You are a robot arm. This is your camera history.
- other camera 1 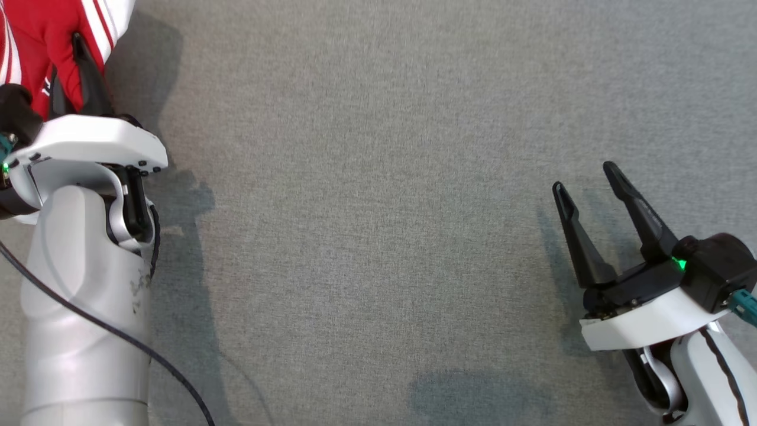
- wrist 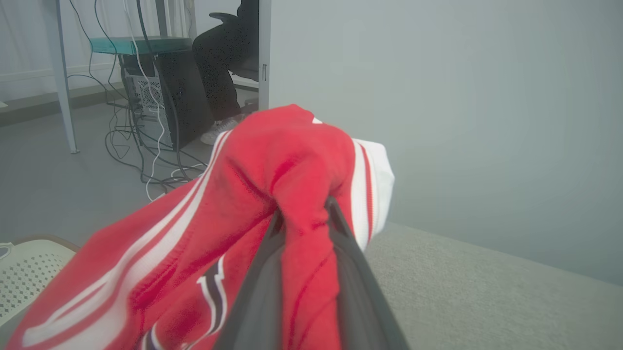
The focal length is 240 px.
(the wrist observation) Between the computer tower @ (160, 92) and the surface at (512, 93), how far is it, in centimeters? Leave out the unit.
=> 124.8
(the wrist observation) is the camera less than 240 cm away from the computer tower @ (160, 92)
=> Yes
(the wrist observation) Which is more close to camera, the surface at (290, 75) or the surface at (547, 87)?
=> surface at (547, 87)
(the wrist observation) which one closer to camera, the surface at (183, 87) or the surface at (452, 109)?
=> surface at (452, 109)
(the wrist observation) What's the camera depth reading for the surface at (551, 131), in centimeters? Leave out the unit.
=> 41.5
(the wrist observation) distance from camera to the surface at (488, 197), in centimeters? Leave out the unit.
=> 50.6
